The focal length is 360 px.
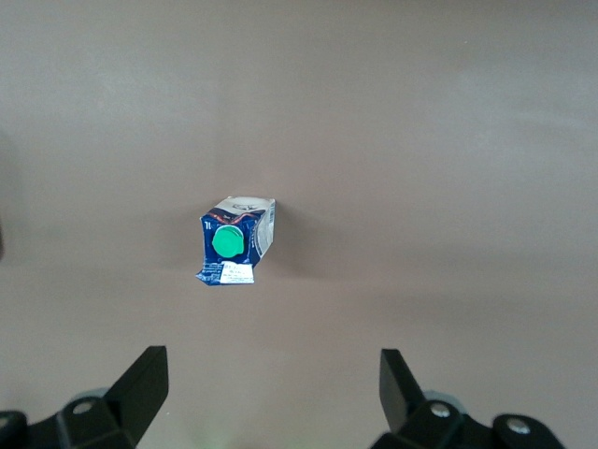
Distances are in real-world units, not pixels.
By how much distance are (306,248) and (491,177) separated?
310 millimetres

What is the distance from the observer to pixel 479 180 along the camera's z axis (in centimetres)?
56.0

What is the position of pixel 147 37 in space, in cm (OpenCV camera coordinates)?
(-22.6, -27.5, 52.4)

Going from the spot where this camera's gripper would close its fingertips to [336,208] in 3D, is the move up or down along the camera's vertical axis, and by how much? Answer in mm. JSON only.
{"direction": "up", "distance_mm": 88}

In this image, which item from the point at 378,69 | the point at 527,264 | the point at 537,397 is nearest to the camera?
the point at 378,69

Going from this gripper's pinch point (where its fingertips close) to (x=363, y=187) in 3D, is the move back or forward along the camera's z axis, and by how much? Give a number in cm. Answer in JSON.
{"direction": "forward", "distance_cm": 40.0}

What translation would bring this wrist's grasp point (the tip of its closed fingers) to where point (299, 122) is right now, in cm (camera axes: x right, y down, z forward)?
(0.8, -21.6, 38.2)

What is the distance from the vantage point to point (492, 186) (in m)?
0.56

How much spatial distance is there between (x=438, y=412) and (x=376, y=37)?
1.759 ft

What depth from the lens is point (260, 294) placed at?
0.60 meters

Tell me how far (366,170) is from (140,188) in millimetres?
355

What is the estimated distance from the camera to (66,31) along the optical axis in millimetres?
523

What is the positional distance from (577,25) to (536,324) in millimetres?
463

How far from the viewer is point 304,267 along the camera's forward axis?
1.936 ft

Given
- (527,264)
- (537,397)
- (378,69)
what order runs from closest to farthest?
1. (378,69)
2. (527,264)
3. (537,397)

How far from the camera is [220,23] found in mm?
520

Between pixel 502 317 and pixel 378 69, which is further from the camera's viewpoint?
pixel 502 317

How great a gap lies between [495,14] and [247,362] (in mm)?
665

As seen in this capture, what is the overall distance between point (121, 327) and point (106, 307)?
0.139ft

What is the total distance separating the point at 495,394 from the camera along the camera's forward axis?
0.63 m

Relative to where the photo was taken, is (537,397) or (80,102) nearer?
(80,102)

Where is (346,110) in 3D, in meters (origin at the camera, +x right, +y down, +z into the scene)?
(0.067, -0.173, 0.542)

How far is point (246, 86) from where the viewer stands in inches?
21.12

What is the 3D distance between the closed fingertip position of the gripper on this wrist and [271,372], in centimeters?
50.5

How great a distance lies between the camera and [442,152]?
0.55 metres

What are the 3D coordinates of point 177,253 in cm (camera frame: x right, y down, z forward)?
(-20.2, 4.4, 58.7)
